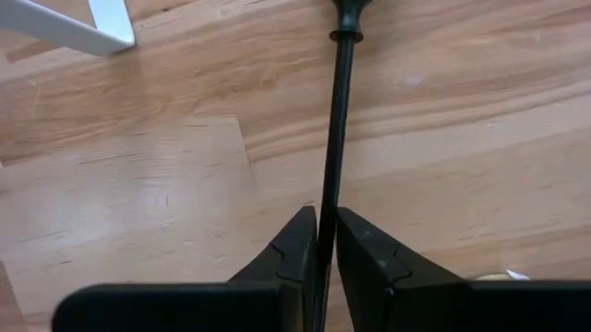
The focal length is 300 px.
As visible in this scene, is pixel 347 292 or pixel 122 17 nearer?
pixel 347 292

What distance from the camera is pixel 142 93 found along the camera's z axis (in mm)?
133

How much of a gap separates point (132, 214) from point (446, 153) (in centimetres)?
14.4

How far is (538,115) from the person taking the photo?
0.381ft

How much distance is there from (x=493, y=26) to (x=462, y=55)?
0.051 ft

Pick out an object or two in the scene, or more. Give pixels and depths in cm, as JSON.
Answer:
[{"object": "thin stem", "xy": [330, 180], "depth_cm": 10.4}]

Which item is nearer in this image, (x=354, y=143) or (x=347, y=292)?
(x=347, y=292)

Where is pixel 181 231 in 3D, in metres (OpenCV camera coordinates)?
(-0.056, 0.030, 0.139)

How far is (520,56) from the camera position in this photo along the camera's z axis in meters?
0.114

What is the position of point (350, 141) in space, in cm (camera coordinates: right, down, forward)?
(2.1, -1.1, 12.6)

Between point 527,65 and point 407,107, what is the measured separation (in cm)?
4.7

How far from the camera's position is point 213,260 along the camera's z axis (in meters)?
0.139

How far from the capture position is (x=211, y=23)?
0.126 metres

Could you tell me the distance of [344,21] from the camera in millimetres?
101

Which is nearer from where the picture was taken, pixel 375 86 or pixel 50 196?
pixel 375 86

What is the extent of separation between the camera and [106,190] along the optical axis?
141mm

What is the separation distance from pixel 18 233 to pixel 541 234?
0.796 ft

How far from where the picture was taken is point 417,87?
12.0 cm
